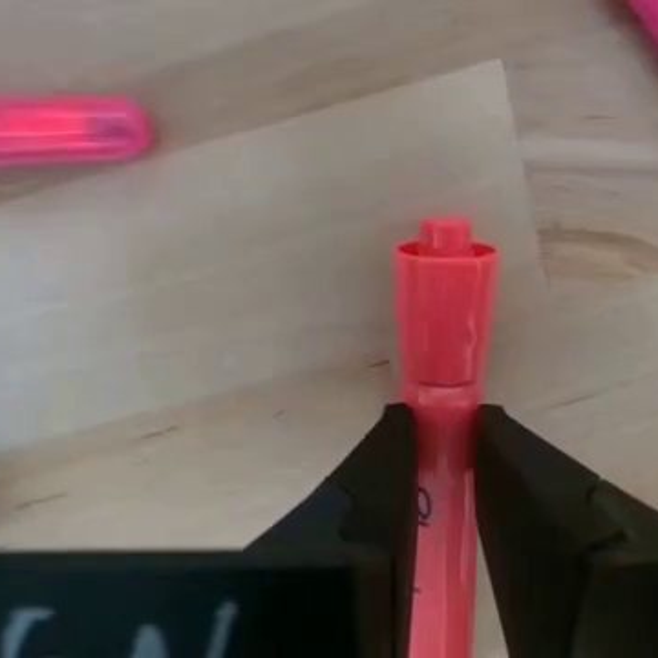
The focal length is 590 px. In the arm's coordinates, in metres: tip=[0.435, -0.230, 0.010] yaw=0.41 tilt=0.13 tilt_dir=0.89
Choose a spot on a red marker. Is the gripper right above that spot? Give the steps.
Red marker: at (443, 329)
Going straight down, the gripper lands at: (449, 437)
Offset right in the picture ≈ -0.003 m
Offset up in the picture ≈ 0.023 m
Picture right, in the arm's axes = (cos(yaw), sin(yaw)) = (cos(0.41), sin(0.41)) = (0.917, 0.399)
Picture up, in the arm's axes = (-sin(yaw), cos(yaw)) = (-0.399, 0.917)
Move = offset right · picture right + offset up · picture up = -0.003 · (0.917, 0.399) + 0.023 · (-0.399, 0.917) = (-0.012, 0.020) m
Target = tip + move = (0.435, -0.230) + (-0.012, 0.020) = (0.423, -0.210) m
Distance to move = √((-0.012)² + 0.020²) = 0.023 m
Lined up (within 0.02 m)? 0.023 ≥ 0.02, so no
